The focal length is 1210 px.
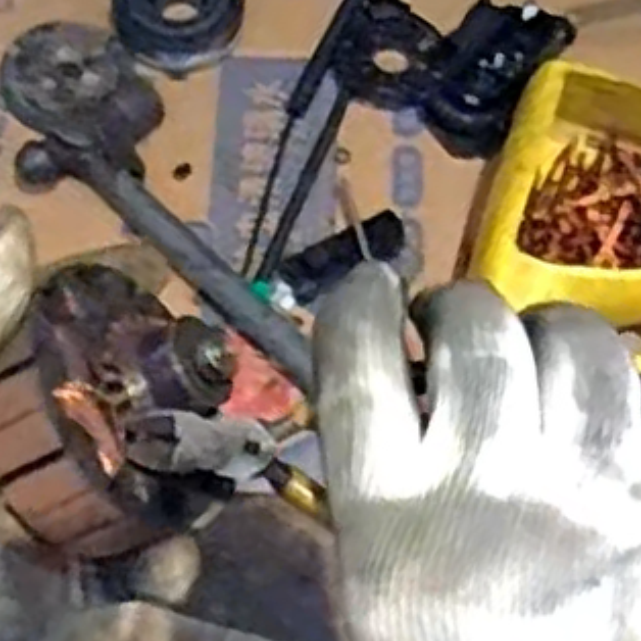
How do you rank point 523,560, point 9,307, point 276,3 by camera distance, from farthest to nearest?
point 276,3 > point 9,307 > point 523,560

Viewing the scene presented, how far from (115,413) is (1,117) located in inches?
27.65

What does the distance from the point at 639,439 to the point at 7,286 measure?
161 mm

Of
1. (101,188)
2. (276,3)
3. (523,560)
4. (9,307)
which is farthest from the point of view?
(276,3)

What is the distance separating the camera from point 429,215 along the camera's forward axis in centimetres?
92.5

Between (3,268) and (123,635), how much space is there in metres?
0.535

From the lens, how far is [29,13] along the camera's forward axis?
103.0 cm

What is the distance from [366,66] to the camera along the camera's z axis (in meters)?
0.999

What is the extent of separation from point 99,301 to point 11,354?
1.40 inches

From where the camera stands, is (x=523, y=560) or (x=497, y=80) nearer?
(x=523, y=560)

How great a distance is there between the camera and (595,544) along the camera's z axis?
27.5 centimetres

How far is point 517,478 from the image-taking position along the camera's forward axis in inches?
10.97

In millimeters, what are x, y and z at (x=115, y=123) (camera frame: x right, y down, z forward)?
(-158, -152, 945)

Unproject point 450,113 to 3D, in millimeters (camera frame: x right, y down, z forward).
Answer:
(99, -158, 921)

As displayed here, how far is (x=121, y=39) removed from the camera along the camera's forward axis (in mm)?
1007

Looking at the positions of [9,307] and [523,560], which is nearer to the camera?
[523,560]

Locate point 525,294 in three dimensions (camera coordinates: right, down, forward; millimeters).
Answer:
(135, -17, 792)

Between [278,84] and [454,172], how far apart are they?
6.56 inches

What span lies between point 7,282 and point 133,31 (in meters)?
0.735

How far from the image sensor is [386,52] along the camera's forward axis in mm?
1006

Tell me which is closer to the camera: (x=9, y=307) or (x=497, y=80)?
(x=9, y=307)

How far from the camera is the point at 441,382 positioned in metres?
0.287

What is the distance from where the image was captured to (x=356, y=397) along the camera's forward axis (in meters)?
0.293
